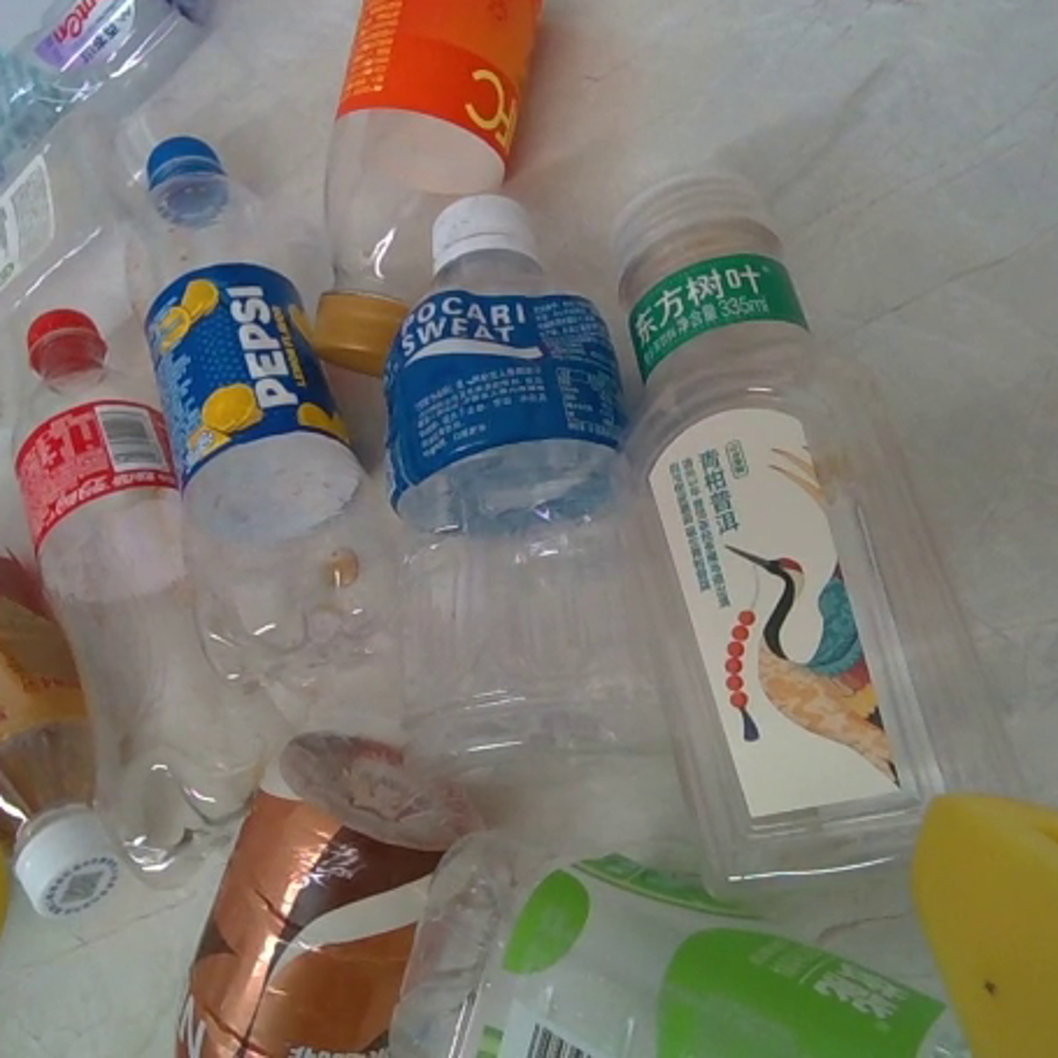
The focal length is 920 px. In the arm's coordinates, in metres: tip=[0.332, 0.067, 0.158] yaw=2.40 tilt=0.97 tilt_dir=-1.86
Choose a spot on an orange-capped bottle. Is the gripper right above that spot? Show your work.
Orange-capped bottle: at (438, 63)
Going straight down, the gripper lands at: (727, 849)
Error right in the image: about -0.059 m
Error up in the image: about 0.223 m
Image right, in the arm's axes = (cos(yaw), sin(yaw)) = (cos(2.40), sin(2.40)) = (-0.737, 0.675)
Image up, in the arm's axes = (-sin(yaw), cos(yaw)) = (-0.675, -0.737)
Move = error right * image right + error up * image up = -0.059 * (-0.737, 0.675) + 0.223 * (-0.675, -0.737) = (-0.107, -0.204) m
Goal = tip + move = (0.332, 0.067) + (-0.107, -0.204) = (0.225, -0.137) m
Length of the move = sqrt((-0.107)^2 + (-0.204)^2) = 0.230 m
Lined up (within 0.02 m)? 0.230 >= 0.02, so no
